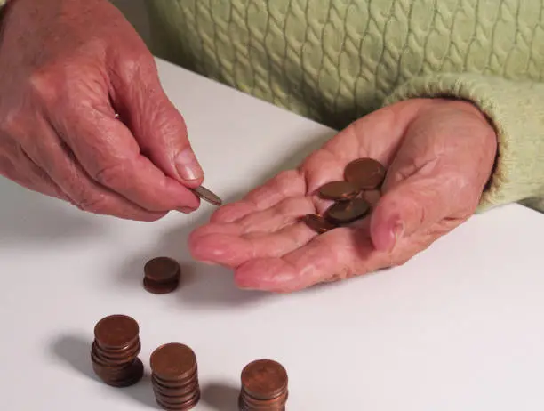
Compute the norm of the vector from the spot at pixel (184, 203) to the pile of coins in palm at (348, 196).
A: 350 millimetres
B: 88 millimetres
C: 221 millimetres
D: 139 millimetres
B
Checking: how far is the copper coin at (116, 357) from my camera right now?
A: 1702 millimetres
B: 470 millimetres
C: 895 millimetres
B
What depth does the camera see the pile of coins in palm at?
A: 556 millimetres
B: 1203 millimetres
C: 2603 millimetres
A
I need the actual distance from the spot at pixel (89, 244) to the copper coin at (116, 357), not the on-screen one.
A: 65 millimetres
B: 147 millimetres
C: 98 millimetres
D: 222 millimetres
C
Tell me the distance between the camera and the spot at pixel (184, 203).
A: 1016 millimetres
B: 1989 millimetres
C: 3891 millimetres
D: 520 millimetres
D
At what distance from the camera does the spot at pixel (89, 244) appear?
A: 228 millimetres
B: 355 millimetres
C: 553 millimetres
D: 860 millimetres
C
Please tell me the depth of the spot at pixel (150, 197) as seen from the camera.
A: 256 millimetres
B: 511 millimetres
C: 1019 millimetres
B
